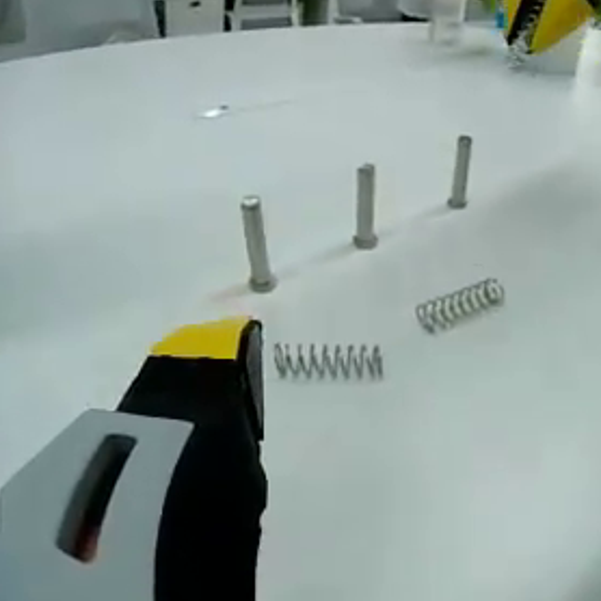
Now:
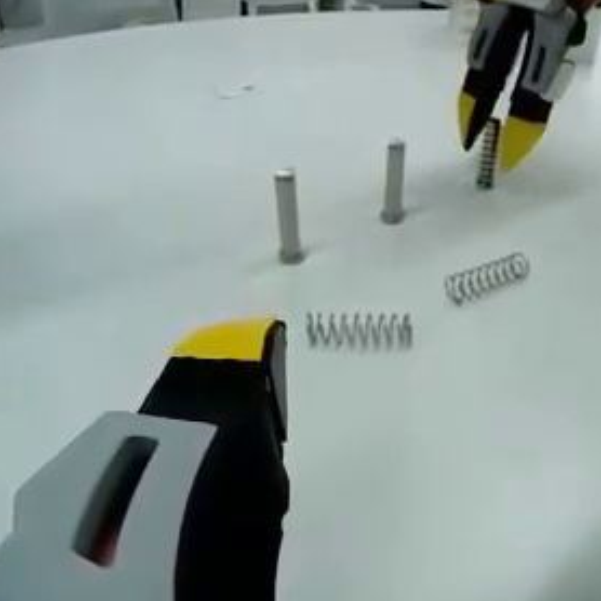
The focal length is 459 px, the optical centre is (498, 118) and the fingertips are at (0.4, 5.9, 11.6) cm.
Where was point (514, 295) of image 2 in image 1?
[489, 322]
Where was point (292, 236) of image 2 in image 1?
[262, 264]
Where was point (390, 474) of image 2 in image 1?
[362, 505]
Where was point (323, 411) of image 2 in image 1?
[295, 441]
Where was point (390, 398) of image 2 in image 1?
[360, 430]
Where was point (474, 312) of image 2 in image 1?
[448, 340]
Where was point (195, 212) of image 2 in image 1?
[167, 239]
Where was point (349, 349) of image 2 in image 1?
[318, 380]
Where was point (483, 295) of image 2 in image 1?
[456, 322]
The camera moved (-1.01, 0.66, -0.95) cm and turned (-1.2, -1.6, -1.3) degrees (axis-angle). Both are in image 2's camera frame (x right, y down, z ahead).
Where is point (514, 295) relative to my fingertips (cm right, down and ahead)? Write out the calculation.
In image 1: (489, 322)
Lens distortion: too large to triangulate
Depth by eye ≈ 25.2 cm
Right of the camera ≈ 0.9 cm
Down from the camera ≈ 10.3 cm
Offset = (right, down, depth) - fingertips = (0.9, 10.3, 25.2) - (0.4, 5.9, 11.6) = (0.5, 4.4, 13.6) cm
Would the fingertips close on that exact spot? no
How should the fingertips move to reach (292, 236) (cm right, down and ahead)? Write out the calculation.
In image 1: (262, 264)
Lens distortion: too large to triangulate
Depth by eye ≈ 24.0 cm
Right of the camera ≈ -11.9 cm
Down from the camera ≈ 6.8 cm
Offset = (right, down, depth) - fingertips = (-11.9, 6.8, 24.0) - (0.4, 5.9, 11.6) = (-12.3, 0.9, 12.4) cm
Would the fingertips close on that exact spot? no
